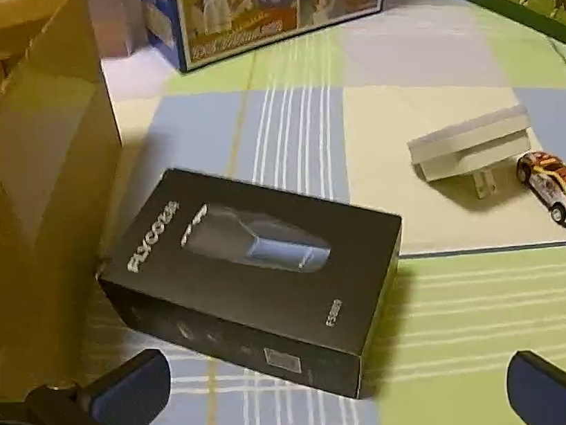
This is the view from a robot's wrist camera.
open gripper how much for the cardboard box located at (267,279)? Answer in a sentence.
It's about 3.4 inches across.
Check which of the toy car and the cardboard box located at (267,279) is farther from the camera. Answer in a sentence.
My answer is the toy car.
Determine the distance from the cardboard box located at (267,279) to the toy car located at (544,173). Tell me briefly.
Approximately 7.7 inches.
